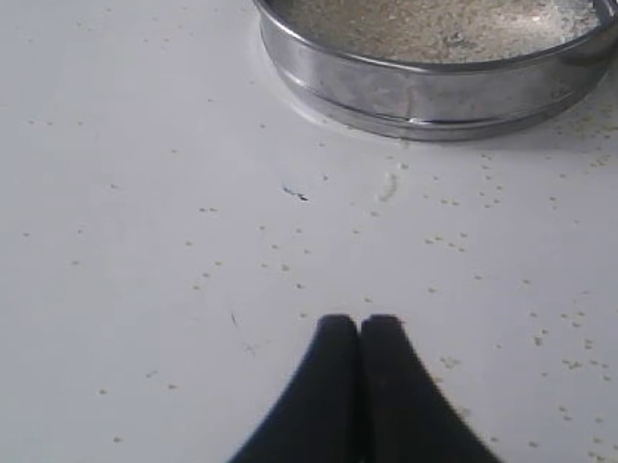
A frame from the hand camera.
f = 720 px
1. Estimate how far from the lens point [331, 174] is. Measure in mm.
Somewhere near 340 millimeters.
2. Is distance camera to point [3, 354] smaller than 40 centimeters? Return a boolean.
true
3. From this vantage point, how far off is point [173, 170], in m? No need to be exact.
Approximately 0.35 meters.
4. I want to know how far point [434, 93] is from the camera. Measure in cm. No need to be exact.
Estimated at 32 centimeters.
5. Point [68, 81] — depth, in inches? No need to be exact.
Roughly 16 inches from the viewpoint.
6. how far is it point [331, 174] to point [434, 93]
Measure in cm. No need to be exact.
Just about 6 centimeters.
